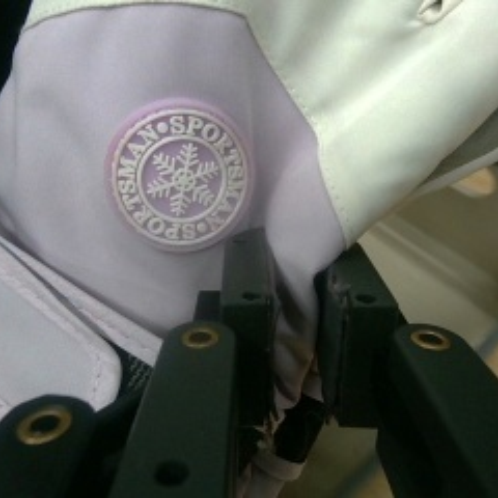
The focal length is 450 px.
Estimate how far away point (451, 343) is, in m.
0.068
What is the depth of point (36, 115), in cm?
8.7
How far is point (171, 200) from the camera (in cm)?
8.7
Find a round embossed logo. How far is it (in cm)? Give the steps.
Location: (179, 169)
Opposite edges: (119, 206), (242, 145)
Size in the image = √((242 - 119)² + (206 - 145)²) = 137 px
Actual size ≈ 2.6 cm
Distance from the camera = focal length · actual size / size in the image = 450 · 2.6 / 137 = 8.5 cm
